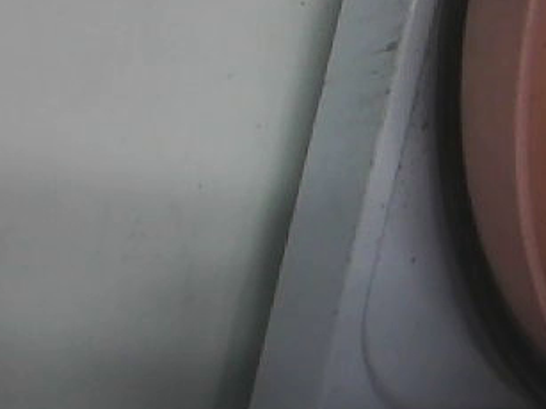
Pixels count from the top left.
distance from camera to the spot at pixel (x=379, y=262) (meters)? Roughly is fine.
0.22 m
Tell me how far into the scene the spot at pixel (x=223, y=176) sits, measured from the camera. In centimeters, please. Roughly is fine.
24 cm
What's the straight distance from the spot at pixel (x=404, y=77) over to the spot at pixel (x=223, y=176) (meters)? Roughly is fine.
0.06 m
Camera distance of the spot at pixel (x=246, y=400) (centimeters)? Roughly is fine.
26 cm
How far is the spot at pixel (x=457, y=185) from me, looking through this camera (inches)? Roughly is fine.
9 in
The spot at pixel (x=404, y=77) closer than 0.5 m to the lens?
yes
